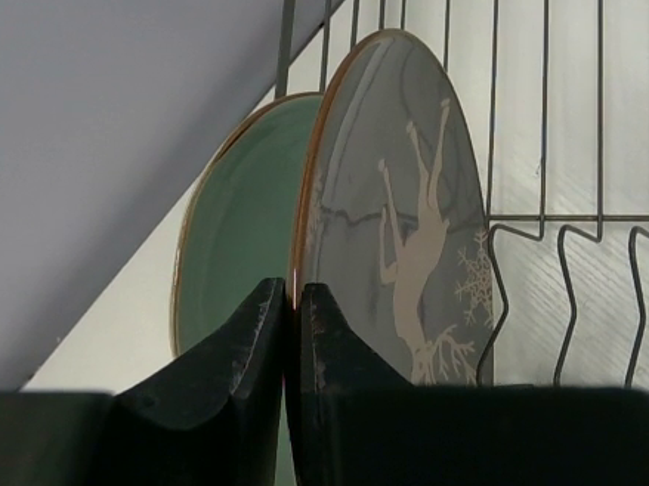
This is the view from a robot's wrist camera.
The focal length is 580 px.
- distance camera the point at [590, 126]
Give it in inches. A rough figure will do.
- Maybe 14 inches.
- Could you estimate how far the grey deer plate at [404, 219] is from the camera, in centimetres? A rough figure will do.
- Somewhere near 18 centimetres.
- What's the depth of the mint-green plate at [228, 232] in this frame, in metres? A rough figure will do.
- 0.21 metres from the camera.
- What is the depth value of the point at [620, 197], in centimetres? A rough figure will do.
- That's 33 centimetres.
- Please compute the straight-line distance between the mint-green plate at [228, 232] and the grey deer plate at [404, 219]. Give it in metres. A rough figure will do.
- Roughly 0.07 metres.
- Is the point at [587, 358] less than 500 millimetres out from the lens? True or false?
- True.
